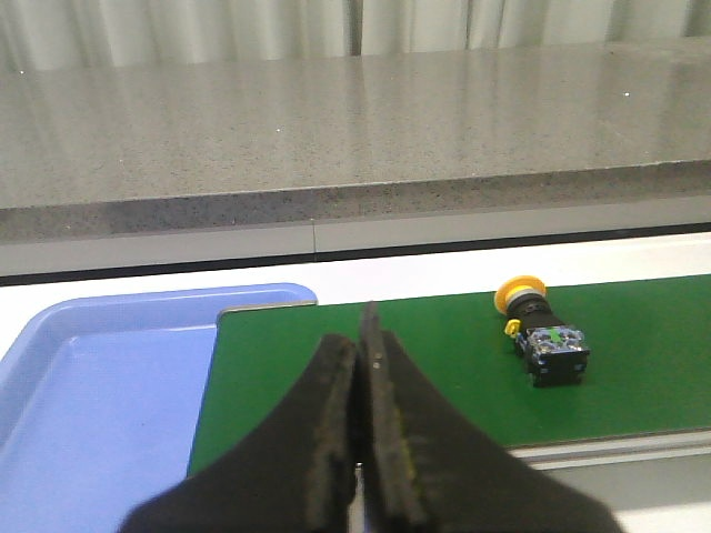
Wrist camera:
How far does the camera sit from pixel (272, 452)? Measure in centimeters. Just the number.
6.7

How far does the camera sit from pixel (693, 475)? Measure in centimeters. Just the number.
35.1

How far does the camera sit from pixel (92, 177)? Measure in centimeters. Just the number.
60.8

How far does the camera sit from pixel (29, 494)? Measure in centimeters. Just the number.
37.2

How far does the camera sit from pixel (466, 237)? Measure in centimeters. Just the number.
61.8

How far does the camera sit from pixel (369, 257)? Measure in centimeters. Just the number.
62.1

